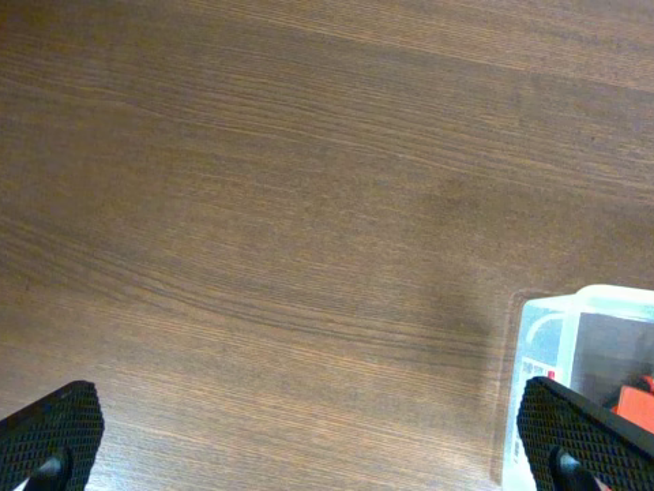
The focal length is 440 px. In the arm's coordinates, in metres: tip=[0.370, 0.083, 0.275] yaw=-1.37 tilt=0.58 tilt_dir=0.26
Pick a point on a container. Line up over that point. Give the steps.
Container: at (598, 333)
Spot straight below the gripper: (324, 328)
Error right in the image ≈ 0.232 m
Error up in the image ≈ -0.002 m
Image right, in the arm's axes = (cos(yaw), sin(yaw)) = (cos(-1.37), sin(-1.37)) = (0.199, -0.980)
Image up, in the arm's axes = (-sin(yaw), cos(yaw)) = (0.980, 0.199)
Move = error right × image right + error up × image up = 0.232 × (0.199, -0.980) + (-0.002) × (0.980, 0.199) = (0.044, -0.228) m
New position = tip + move = (0.370, 0.083) + (0.044, -0.228) = (0.414, -0.145) m
Length of the move = √(0.044² + (-0.228)²) = 0.232 m
Lined up to begin with (within 0.02 m)? 0.232 ≥ 0.02, so no
